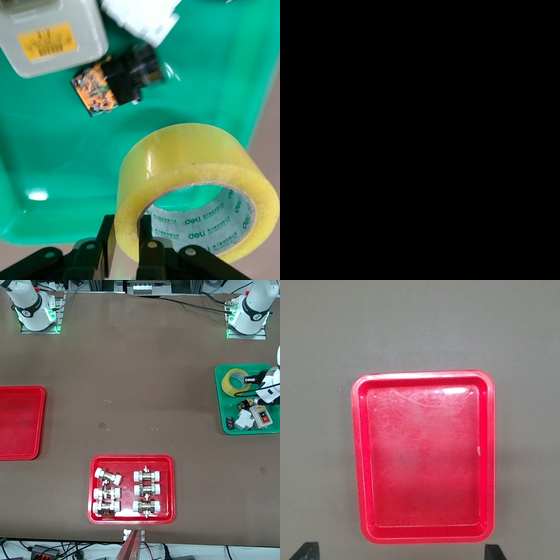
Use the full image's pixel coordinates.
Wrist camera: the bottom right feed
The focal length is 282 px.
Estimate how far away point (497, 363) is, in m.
0.534
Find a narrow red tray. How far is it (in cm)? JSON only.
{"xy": [425, 378], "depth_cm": 52.2}
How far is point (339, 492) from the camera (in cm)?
58.2
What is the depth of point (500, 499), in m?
0.572
